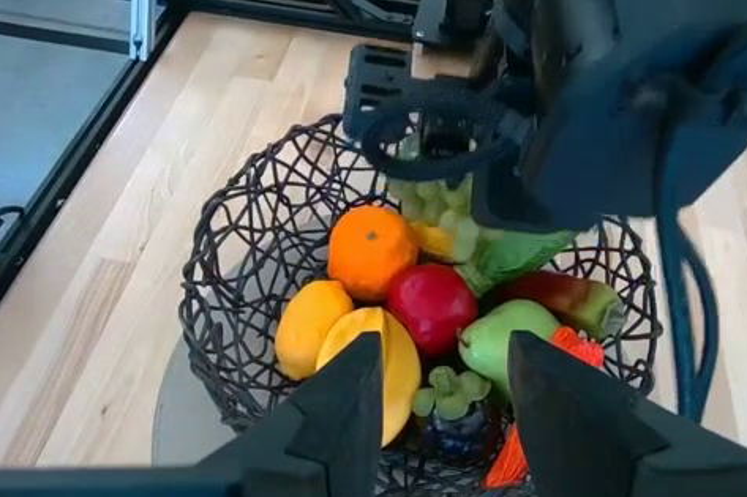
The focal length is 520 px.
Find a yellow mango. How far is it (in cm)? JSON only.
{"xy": [319, 303], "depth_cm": 38.0}
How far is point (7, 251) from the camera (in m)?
0.440
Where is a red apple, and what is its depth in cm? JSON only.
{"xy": [431, 300], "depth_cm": 37.2}
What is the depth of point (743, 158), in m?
0.570
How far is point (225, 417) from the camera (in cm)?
28.1
